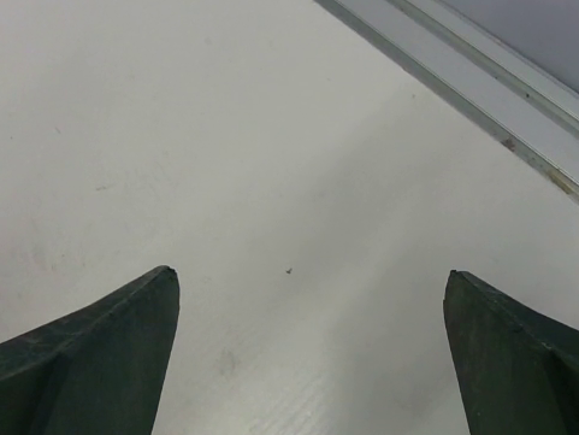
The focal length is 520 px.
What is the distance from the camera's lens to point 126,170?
1.081 feet

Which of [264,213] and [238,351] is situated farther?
[264,213]

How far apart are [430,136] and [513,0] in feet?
0.34

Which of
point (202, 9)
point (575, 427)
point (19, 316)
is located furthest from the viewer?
point (202, 9)

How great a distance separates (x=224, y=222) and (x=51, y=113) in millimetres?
159

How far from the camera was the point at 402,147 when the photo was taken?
284 mm

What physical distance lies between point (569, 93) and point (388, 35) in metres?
0.11

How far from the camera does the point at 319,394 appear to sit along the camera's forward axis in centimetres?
25.1

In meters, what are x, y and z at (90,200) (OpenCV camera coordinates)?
(-0.122, -0.010, 0.329)

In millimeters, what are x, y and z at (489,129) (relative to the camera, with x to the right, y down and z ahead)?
(112, -49, 284)

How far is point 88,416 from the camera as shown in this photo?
94 mm

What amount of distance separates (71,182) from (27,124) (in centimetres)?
6.5

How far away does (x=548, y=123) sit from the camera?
0.28m

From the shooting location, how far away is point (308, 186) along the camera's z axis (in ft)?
0.96

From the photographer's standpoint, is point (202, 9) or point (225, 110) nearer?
point (225, 110)

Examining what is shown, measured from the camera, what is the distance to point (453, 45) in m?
0.32

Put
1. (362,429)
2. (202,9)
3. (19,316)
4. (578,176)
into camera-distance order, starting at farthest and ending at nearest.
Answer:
1. (202,9)
2. (19,316)
3. (578,176)
4. (362,429)

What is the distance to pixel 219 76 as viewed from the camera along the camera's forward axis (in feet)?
1.10

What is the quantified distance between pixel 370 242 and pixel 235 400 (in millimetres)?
104

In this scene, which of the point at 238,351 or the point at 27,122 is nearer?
the point at 238,351

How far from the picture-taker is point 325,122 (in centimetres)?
30.3

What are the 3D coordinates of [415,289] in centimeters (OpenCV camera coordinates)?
(6.3, 3.6, 25.5)

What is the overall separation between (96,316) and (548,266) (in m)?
0.21
